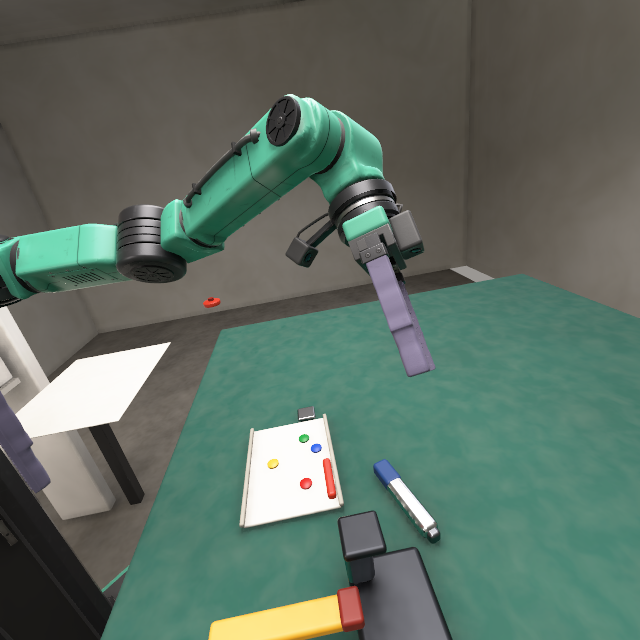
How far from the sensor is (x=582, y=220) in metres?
2.268

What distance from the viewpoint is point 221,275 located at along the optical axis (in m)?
3.641

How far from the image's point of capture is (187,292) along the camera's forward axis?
3.671m

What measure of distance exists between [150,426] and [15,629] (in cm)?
141.2

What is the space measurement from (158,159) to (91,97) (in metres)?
0.678

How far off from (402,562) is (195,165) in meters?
3.553

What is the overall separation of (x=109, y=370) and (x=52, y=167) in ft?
10.077

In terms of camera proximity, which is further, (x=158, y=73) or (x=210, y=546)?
(x=158, y=73)

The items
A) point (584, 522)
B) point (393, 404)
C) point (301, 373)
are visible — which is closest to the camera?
point (584, 522)

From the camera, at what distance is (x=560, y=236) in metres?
2.477

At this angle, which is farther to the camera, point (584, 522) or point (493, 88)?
point (493, 88)

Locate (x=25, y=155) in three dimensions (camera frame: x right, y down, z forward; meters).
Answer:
(-2.659, -1.485, 3.031)

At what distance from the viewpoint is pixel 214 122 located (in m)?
3.097

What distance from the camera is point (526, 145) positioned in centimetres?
264.2

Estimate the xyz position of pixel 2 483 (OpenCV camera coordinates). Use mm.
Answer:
(-605, 312, 640)

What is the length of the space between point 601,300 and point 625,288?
7.52 inches

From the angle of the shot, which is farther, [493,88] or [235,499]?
[493,88]

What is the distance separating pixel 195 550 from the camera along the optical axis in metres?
0.516

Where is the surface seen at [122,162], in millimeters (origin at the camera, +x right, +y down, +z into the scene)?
(-1845, -1471, 3136)

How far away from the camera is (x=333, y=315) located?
127.3 cm

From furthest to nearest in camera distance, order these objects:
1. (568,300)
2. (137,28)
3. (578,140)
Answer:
(137,28) > (578,140) > (568,300)

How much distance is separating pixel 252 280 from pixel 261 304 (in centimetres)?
28.7

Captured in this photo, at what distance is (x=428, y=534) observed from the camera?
18.45 inches
